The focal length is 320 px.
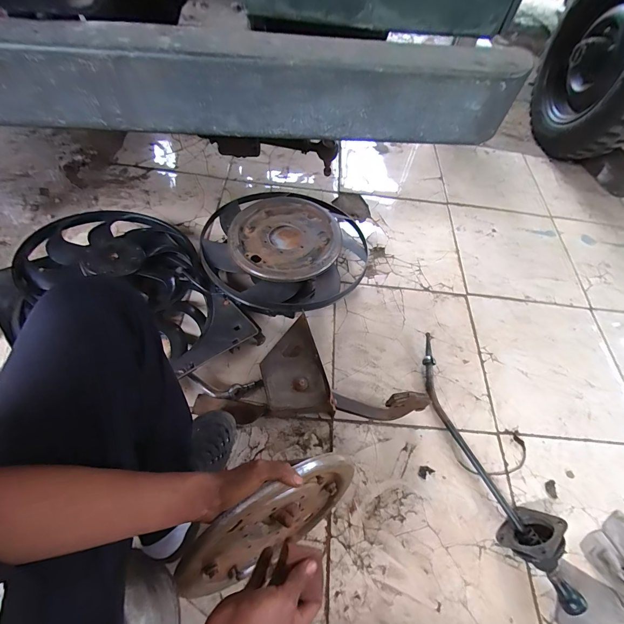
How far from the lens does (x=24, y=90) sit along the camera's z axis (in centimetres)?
38.6

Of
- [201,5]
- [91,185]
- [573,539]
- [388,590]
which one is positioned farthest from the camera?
[91,185]

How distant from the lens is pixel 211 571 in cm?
45.3

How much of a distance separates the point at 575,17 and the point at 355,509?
1559mm

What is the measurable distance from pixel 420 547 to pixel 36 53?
0.942m

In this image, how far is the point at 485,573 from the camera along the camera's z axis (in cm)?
62.1

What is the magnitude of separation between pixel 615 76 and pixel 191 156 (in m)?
1.289

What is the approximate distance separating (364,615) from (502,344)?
67.9cm

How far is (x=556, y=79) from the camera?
1.142m

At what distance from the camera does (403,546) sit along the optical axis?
0.632 metres

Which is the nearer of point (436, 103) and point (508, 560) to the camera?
point (436, 103)

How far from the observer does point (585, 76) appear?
105.0cm

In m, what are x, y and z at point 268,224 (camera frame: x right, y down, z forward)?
(-0.116, -0.232, 0.857)

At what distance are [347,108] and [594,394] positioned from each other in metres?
0.902

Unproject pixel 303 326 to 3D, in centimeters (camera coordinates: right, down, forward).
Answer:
(-2.1, 3.3, 75.8)

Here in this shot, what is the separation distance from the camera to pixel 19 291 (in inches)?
25.36

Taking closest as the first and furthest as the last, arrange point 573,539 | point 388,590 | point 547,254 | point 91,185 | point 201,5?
point 201,5
point 388,590
point 573,539
point 91,185
point 547,254

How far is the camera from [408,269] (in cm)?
97.3

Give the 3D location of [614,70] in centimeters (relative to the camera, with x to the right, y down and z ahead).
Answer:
(88.1, -70.1, 94.5)

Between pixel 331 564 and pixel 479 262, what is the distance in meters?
0.873

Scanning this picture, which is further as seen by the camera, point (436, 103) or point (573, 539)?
point (573, 539)

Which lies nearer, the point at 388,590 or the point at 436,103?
the point at 436,103

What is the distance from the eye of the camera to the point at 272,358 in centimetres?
73.3
